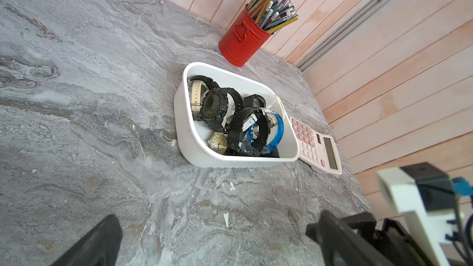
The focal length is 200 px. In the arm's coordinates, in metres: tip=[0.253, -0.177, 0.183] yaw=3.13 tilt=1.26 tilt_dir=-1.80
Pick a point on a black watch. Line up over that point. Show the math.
Black watch: pixel (244, 147)
Spot straight below the gripper: (123, 261)
Error right in the image ≈ 0.123 m
Error up in the image ≈ 0.135 m
Image right, in the arm's axes = (cos(yaw), sin(yaw)) = (cos(3.13), sin(3.13)) = (-1.000, 0.012)
Image up, in the arm's axes = (-sin(yaw), cos(yaw)) = (-0.012, -1.000)
Move = error right × image right + error up × image up = 0.123 × (-1.000, 0.012) + 0.135 × (-0.012, -1.000) = (-0.125, -0.134) m
Goal = tip + move = (0.253, -0.177) + (-0.125, -0.134) = (0.128, -0.311) m
Distance to move = √((-0.125)² + (-0.134)²) = 0.183 m
Lined up already (within 0.02 m)? 0.183 ≥ 0.02, so no
